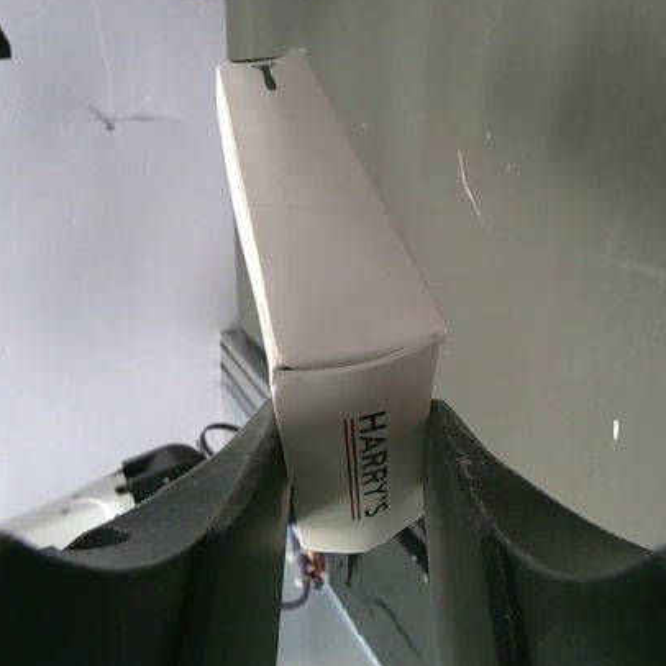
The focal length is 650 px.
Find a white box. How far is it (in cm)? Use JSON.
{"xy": [353, 327], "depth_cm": 11.7}
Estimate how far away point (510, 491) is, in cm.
9.2
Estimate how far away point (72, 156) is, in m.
0.687
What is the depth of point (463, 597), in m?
0.093
